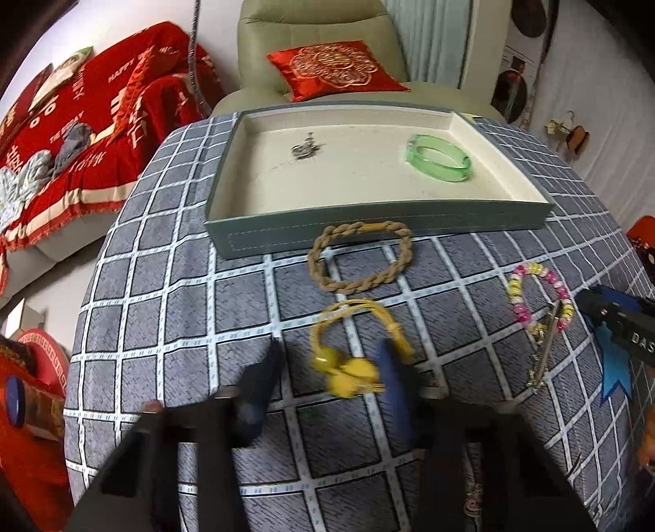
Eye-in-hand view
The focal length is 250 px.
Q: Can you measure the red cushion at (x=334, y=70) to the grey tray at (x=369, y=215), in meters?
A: 0.831 meters
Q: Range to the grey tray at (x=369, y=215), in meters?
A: 0.146 meters
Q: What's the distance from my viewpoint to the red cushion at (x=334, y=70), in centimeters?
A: 63.6 centimeters
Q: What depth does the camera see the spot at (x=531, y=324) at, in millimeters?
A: 128 millimeters
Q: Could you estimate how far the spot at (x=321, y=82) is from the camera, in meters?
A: 0.629 meters
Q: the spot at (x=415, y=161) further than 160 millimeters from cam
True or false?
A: true
